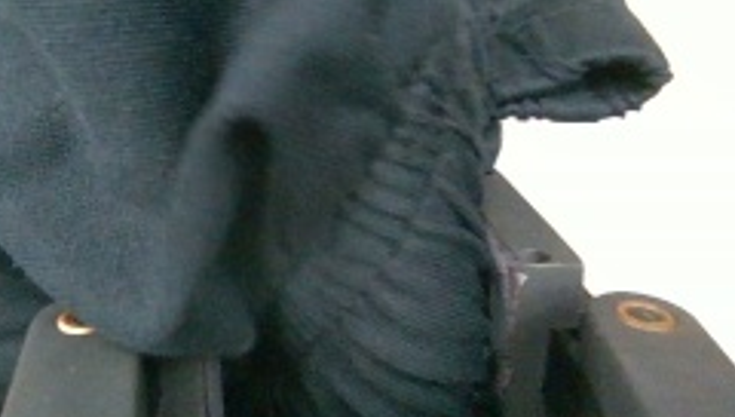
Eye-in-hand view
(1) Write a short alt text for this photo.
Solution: Dark, gathered fabric bunches up around the black fingers of a gripper against a white background.
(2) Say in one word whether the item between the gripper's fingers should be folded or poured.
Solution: Folded
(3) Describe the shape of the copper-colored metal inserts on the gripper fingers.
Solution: round rings
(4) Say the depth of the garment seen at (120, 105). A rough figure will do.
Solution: 7 centimetres.
